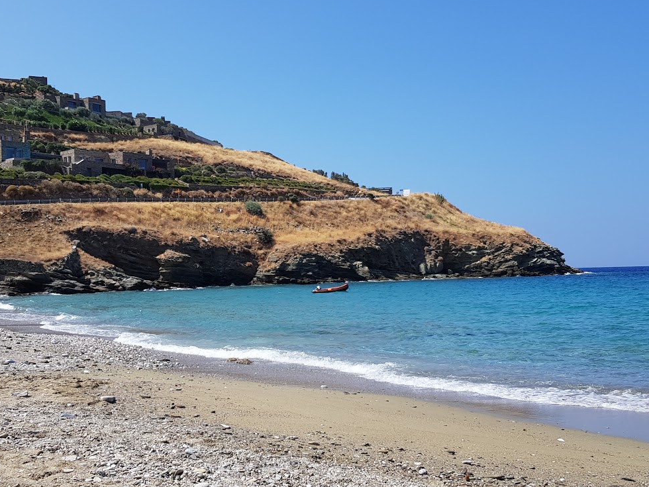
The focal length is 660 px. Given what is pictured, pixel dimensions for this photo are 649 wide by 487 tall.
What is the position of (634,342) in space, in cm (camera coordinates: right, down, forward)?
(959, 312, 2189)

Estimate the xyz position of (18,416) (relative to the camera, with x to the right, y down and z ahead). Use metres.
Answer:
(-4.43, 2.51, 9.09)

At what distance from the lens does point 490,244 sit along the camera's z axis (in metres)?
78.7

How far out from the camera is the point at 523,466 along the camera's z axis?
29.0 ft

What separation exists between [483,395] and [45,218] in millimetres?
48211

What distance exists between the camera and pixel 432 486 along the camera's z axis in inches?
298

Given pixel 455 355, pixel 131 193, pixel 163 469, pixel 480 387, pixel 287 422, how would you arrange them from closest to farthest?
pixel 163 469
pixel 287 422
pixel 480 387
pixel 455 355
pixel 131 193

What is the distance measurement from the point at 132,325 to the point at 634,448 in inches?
817

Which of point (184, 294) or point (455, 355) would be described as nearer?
point (455, 355)

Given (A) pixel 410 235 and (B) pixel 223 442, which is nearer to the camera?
(B) pixel 223 442

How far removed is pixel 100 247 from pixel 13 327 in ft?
102

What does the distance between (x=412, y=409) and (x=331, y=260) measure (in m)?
55.0

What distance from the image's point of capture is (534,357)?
1917 cm

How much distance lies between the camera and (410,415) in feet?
38.3

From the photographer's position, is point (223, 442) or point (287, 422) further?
point (287, 422)

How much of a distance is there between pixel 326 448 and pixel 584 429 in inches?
183

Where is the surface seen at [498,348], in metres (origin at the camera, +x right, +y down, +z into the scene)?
(5.21, 3.19, 20.78)

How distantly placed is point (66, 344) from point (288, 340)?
288 inches

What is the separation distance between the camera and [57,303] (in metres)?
38.4

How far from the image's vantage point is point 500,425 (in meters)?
11.2

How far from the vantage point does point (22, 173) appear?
65569mm

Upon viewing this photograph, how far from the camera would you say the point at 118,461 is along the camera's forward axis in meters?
7.21

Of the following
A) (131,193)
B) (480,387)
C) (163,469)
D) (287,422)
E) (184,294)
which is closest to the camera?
(163,469)
